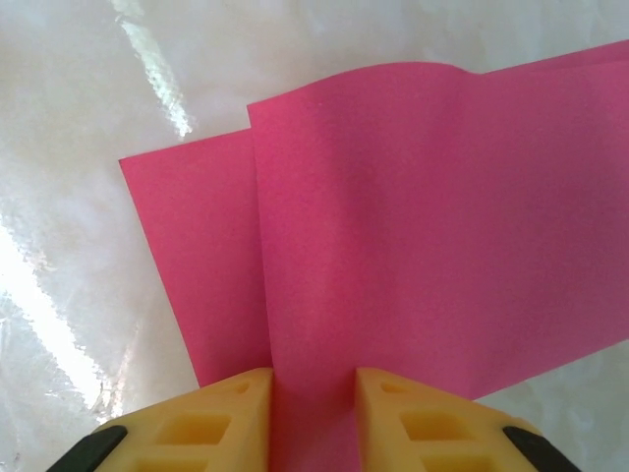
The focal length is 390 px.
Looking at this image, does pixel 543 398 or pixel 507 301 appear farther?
pixel 543 398

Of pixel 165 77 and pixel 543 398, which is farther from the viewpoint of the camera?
pixel 543 398

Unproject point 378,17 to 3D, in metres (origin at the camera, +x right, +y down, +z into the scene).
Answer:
(0.015, -0.053, 0.092)

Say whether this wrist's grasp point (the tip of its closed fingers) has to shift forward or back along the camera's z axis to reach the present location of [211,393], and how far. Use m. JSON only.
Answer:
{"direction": "back", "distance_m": 0.017}

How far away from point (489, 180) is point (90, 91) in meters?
0.091

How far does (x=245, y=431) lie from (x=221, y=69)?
0.240 feet

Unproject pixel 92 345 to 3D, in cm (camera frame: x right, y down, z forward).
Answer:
(-5.2, 2.4, 8.9)

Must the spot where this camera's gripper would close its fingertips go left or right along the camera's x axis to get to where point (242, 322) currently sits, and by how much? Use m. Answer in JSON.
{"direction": "left", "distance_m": 0.017}

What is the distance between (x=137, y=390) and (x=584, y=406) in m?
0.145

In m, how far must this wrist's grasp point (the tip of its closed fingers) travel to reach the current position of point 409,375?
0.023

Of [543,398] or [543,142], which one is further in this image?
[543,398]

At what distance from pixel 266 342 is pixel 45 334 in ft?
0.163

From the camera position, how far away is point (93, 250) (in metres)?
0.086

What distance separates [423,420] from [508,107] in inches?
2.83

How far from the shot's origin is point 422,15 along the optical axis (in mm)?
94

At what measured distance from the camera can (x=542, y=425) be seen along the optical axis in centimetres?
13.0

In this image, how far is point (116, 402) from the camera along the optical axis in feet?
0.302

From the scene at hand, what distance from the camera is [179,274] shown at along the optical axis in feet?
0.280

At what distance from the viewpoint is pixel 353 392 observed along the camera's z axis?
0.306ft

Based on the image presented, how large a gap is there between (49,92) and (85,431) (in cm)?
7.7

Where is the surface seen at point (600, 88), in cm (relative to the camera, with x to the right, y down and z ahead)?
(7.0, -3.7, 9.4)

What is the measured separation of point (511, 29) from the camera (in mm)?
101

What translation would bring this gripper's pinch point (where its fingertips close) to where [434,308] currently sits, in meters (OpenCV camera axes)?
(0.029, -0.019, 0.001)

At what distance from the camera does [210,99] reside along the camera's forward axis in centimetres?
8.6

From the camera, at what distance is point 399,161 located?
86 mm
